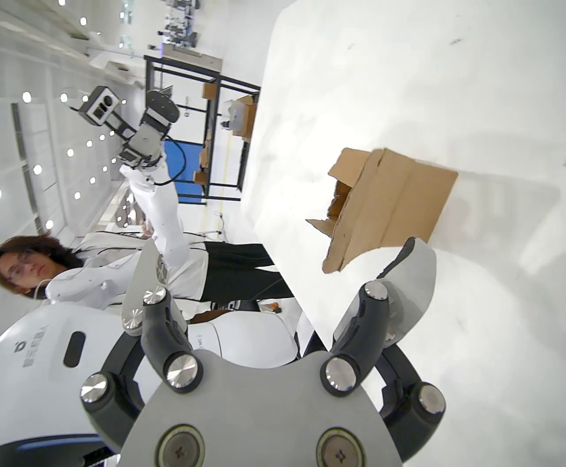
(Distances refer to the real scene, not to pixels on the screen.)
[INFO] pixel x=265, y=192 / pixel x=320, y=34 distance: 395 millimetres.
[INFO] pixel x=72, y=342 observed depth: 357 millimetres.
[INFO] Euclidean distance pixel x=227, y=41 to pixel x=128, y=315: 5025 millimetres.
